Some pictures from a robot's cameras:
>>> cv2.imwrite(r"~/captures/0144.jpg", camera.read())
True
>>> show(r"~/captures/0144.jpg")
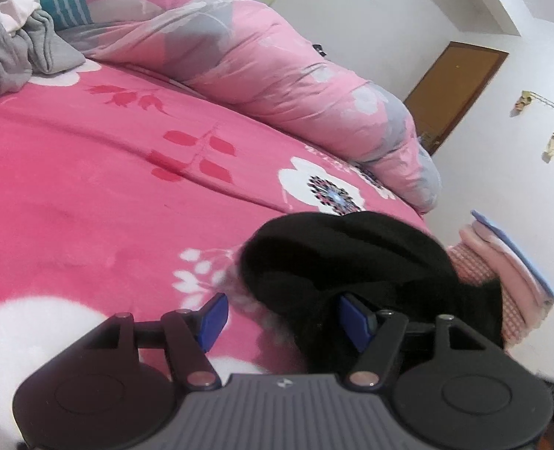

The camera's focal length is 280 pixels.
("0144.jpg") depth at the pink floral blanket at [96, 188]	7.4 in
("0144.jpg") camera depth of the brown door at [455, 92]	68.6 in
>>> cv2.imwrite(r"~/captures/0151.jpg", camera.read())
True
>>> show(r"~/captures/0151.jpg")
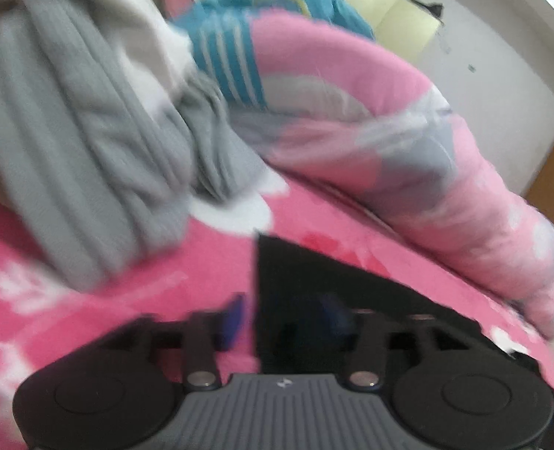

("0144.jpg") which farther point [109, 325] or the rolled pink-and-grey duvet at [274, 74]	the rolled pink-and-grey duvet at [274, 74]
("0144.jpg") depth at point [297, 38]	22.3 in
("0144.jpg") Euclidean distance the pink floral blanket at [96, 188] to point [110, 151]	2.7 in
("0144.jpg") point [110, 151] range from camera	9.2 in
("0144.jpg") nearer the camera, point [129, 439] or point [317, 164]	point [129, 439]
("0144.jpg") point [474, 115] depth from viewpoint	61.5 in
